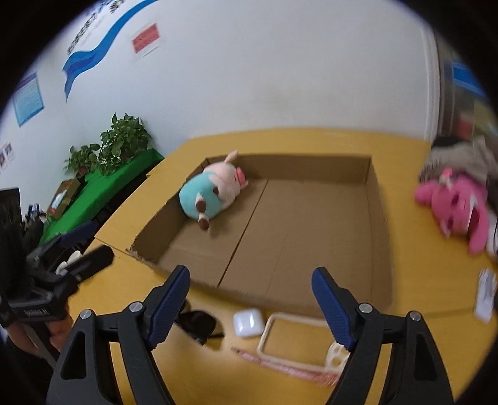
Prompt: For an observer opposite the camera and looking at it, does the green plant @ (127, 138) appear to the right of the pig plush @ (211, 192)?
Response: Yes

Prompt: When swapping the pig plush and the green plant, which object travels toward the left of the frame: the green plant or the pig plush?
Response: The pig plush

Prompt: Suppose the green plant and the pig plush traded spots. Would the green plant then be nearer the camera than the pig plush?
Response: Yes

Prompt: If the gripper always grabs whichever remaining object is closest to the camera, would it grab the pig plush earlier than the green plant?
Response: Yes

